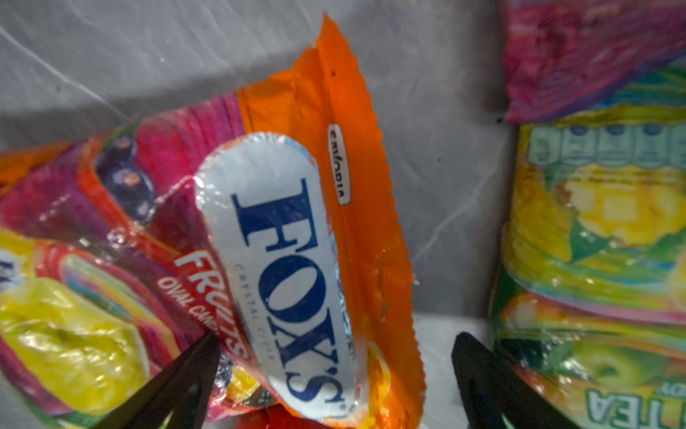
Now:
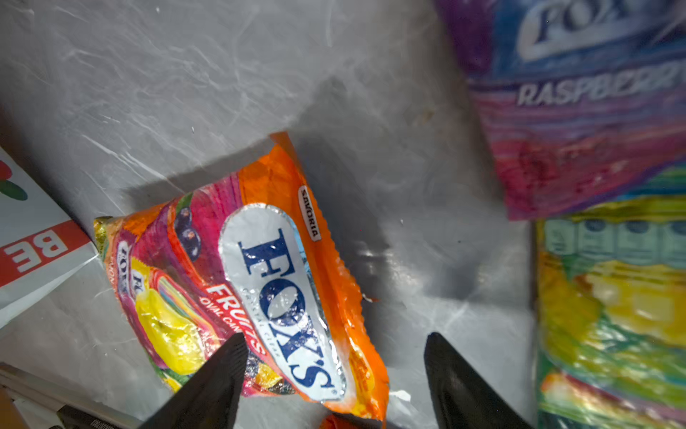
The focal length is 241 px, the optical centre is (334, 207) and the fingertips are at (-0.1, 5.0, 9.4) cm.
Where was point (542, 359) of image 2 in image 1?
[505, 285]
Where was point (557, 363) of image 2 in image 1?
[523, 283]
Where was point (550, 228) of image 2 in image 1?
[535, 137]
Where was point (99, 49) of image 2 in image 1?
out of view
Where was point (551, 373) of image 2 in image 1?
[515, 296]
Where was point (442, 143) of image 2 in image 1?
[439, 31]
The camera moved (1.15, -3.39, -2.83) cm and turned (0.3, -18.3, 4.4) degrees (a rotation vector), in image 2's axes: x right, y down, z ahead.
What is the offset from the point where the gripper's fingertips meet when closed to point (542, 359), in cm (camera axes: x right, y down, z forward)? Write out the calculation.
Same point in image 1: (505, 285)
Lens distortion: small
Without the rotation = (505, 285) rotated by (-0.3, 18.3, -4.4) degrees = (671, 294)
Disparity in x = 671 - 542 = 129 px
Pixels from centre = 671 - 334 = 337 px
Depth = (focal length * move right - pixels from centre * move ahead) / disparity = (241 * 1.15 - 337 * (-2.83)) / 129 = (277.15 - (-953.71)) / 129 = 1230.86 / 129 = 9.5 cm
Right of the camera ≈ 8.2 cm
Down from the camera ≈ 5.6 cm
Offset = (right, down, depth) - fingertips = (8.2, 5.6, 9.5) - (-0.1, 5.0, 9.4) = (8.3, 0.6, 0.1) cm
If I closed now, would that point be between the fingertips? no
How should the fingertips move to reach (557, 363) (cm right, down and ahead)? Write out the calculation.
Same point in image 1: (523, 283)
Lens distortion: small
Without the rotation = (523, 283) rotated by (-0.3, 18.3, -4.4) degrees = (707, 292)
Disparity in x = 707 - 557 = 150 px
Pixels from centre = 707 - 334 = 373 px
Depth = (focal length * move right - pixels from centre * move ahead) / disparity = (241 * 1.15 - 373 * (-2.83)) / 150 = (277.15 - (-1055.59)) / 150 = 1332.74 / 150 = 8.9 cm
Right of the camera ≈ 8.3 cm
Down from the camera ≈ 5.4 cm
Offset = (right, down, depth) - fingertips = (8.3, 5.4, 8.9) - (-0.1, 5.0, 9.4) = (8.4, 0.4, -0.5) cm
If I closed now, would that point be between the fingertips? no
